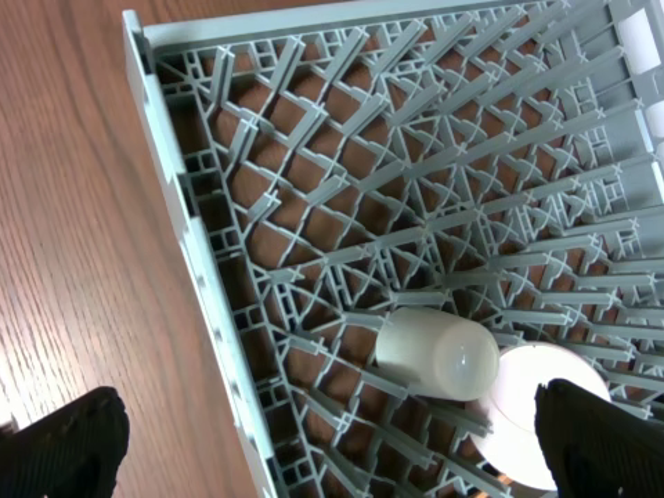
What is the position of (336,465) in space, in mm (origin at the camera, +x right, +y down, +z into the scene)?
(4, 177, 365)

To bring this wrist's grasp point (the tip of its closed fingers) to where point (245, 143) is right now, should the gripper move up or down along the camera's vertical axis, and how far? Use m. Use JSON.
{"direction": "up", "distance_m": 0.124}

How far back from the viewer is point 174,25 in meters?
0.364

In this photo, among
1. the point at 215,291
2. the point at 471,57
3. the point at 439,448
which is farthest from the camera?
the point at 471,57

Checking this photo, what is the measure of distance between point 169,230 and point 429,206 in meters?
0.241

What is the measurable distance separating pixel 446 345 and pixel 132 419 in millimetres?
251

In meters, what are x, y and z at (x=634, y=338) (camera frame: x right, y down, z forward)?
(0.323, 0.096, 0.482)

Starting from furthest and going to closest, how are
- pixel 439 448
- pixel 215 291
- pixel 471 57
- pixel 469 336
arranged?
pixel 471 57, pixel 439 448, pixel 469 336, pixel 215 291

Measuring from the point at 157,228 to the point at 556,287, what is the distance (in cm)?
41.1

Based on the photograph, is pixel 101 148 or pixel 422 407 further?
pixel 422 407

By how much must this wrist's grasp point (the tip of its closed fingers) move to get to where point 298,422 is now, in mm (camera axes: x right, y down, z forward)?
(-26, 112, 281)

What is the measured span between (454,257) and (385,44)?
8.69 inches

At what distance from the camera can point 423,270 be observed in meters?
0.430

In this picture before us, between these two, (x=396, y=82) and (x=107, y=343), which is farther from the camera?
(x=396, y=82)

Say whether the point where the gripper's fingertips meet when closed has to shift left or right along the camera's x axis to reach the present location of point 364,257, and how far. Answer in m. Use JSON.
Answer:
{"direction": "right", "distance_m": 0.032}

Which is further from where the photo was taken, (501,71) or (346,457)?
(501,71)

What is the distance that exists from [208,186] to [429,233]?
208 mm

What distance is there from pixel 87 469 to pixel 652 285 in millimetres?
586

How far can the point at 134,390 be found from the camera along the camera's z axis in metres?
0.353

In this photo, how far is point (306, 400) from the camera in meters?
0.370

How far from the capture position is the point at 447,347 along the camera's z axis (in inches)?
12.82

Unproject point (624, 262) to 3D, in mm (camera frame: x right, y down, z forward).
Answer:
(333, 15, 513)

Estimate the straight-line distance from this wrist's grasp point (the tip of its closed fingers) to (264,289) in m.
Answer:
0.289

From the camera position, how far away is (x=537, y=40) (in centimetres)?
51.5

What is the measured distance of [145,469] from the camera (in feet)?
1.145

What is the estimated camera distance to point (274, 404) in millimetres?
371

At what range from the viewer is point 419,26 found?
1.468 feet
